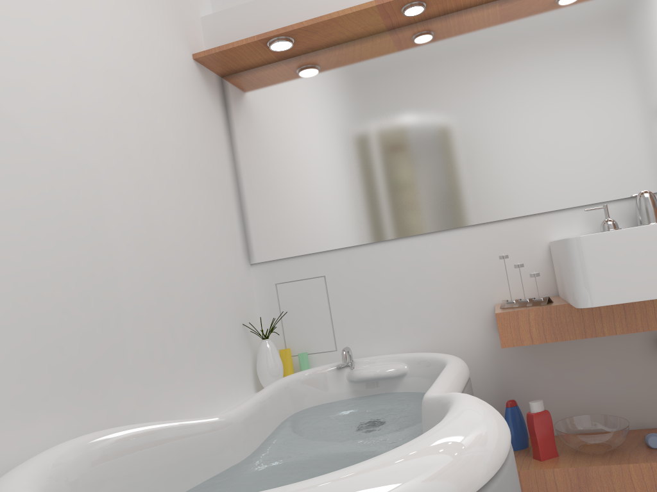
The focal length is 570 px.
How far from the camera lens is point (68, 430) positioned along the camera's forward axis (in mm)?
1402

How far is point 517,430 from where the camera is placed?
2.14m

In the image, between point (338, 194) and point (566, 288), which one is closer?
point (566, 288)

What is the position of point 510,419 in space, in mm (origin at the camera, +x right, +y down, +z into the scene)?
(684, 655, 2140)

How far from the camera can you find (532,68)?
2272mm

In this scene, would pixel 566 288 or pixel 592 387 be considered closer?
pixel 566 288

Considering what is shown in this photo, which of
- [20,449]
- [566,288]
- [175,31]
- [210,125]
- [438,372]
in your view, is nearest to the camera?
[20,449]

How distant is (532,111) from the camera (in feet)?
7.45

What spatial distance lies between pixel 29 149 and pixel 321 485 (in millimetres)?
1164

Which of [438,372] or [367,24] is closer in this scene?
[438,372]

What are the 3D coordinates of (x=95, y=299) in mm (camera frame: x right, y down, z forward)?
(-644, 148, 1576)

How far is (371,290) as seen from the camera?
245cm

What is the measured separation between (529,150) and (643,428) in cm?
115

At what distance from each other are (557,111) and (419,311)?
97 centimetres

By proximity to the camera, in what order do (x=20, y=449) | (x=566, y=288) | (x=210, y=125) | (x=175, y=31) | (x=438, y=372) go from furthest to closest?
(x=210, y=125), (x=175, y=31), (x=438, y=372), (x=566, y=288), (x=20, y=449)

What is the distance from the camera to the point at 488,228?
7.61 ft

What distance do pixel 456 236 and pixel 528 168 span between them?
0.39 m

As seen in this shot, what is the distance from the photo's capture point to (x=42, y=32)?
1556 mm

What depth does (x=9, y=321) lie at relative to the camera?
129 cm

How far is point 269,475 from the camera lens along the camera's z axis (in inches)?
58.3

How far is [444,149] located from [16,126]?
1583mm

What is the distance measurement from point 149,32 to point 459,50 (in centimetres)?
123

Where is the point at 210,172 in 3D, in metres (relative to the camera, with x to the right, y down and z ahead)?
(-0.49, -0.31, 2.38)
